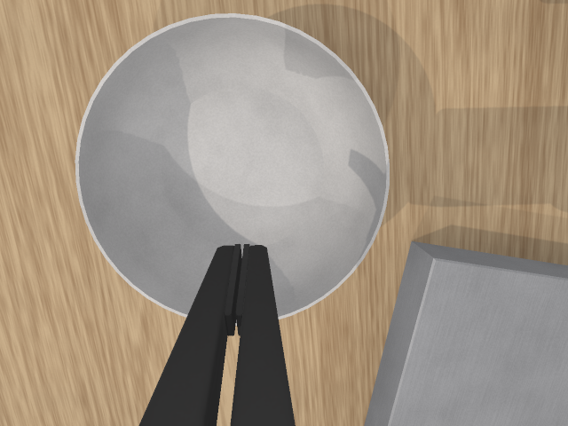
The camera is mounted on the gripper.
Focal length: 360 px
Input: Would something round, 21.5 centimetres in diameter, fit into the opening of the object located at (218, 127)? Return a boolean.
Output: False
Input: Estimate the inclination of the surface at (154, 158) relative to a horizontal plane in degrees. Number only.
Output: 45
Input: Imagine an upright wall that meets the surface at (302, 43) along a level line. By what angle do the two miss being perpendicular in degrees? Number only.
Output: 87
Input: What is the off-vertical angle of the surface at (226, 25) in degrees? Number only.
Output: 3
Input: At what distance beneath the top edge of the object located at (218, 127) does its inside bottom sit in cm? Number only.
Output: 4.0
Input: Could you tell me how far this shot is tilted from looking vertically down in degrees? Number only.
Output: 13
